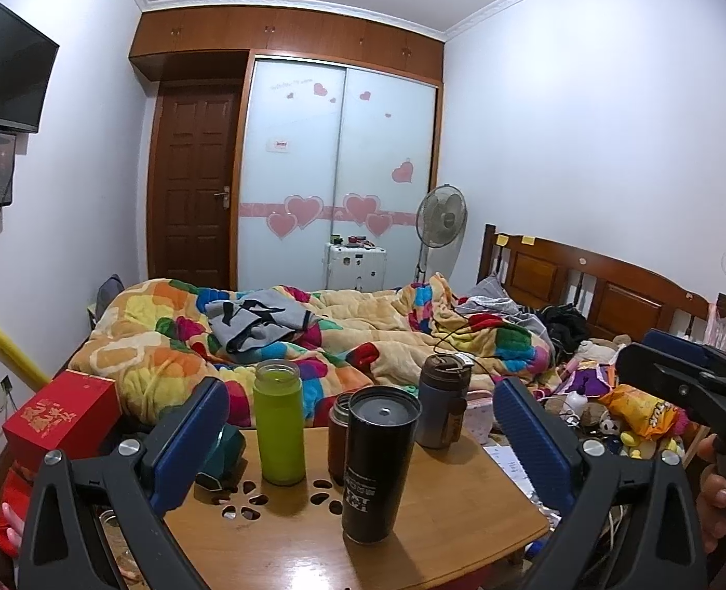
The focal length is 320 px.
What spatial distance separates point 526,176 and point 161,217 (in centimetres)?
283.4

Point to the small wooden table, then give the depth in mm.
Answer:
(445, 535), 310 mm

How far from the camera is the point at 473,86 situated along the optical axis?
1.863 meters

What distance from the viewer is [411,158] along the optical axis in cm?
235.4

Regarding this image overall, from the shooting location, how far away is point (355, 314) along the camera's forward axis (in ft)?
4.156

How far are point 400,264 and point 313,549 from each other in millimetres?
2373

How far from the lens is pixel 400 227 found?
248.9 cm

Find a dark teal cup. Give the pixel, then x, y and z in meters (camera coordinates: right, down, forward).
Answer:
[225,455], at (-0.183, 0.214, 0.358)

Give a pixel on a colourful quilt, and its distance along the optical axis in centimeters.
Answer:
(310,338), 97.3 centimeters

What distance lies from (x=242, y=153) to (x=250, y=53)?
2.593ft

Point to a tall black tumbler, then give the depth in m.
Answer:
[380,465], 0.250 m

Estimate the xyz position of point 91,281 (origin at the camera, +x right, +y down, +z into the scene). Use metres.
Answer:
(-1.761, -0.080, 1.510)

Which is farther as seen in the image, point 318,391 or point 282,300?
point 282,300

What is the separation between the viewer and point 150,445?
0.235ft

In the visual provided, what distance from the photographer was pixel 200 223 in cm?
250.9

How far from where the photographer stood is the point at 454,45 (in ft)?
6.497

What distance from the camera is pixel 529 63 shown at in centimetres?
132.1

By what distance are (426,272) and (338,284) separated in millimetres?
877

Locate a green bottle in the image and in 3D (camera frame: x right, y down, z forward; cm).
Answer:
[279,424], at (-10.0, 15.5, 35.3)

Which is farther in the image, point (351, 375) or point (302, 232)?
point (302, 232)

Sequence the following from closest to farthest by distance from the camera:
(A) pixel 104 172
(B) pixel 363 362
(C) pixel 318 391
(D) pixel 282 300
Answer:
(C) pixel 318 391, (B) pixel 363 362, (D) pixel 282 300, (A) pixel 104 172

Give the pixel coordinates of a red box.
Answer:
(64, 416)

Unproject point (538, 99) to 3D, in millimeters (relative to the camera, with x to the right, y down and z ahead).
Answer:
(978, -1082, 1333)
